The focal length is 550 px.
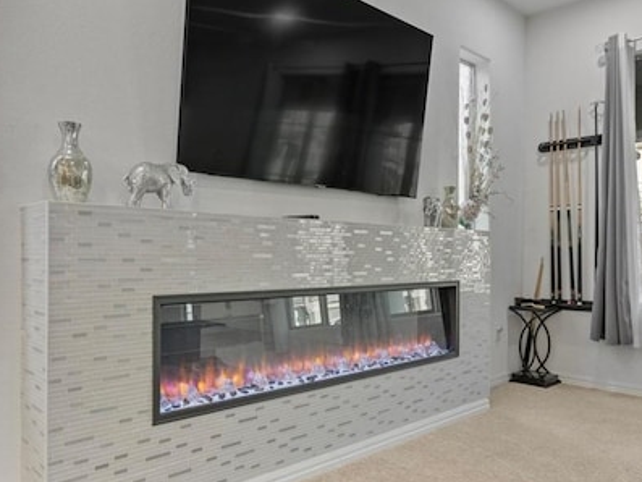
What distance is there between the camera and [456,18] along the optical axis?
3.98 metres

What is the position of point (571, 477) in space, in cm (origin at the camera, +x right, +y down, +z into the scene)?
(111, 105, 259)

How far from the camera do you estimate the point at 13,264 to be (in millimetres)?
1880

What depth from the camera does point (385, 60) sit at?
10.5 ft

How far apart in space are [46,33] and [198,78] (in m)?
0.62

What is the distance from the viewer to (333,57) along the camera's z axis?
9.47 ft

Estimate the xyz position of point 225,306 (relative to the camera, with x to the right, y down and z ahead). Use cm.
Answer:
(-40, 27, 231)

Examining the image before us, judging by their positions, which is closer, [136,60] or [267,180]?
[136,60]

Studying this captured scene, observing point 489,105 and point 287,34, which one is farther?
point 489,105

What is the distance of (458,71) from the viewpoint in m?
4.05

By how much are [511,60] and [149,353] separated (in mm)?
3827

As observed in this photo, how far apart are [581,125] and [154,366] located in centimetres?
379

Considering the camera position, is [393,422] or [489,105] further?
[489,105]

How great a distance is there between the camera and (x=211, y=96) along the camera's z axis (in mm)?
2380

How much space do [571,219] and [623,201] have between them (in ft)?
1.48

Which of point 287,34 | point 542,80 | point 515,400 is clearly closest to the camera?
point 287,34

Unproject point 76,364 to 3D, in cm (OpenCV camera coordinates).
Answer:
(-81, 41, 177)

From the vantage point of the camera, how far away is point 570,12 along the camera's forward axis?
4515 mm

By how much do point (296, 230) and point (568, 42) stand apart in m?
3.25

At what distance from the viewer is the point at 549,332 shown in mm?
4596

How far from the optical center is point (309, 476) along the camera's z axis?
248 cm

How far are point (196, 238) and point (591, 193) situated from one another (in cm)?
340

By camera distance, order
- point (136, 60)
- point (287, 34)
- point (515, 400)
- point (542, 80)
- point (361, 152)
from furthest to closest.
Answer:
point (542, 80)
point (515, 400)
point (361, 152)
point (287, 34)
point (136, 60)
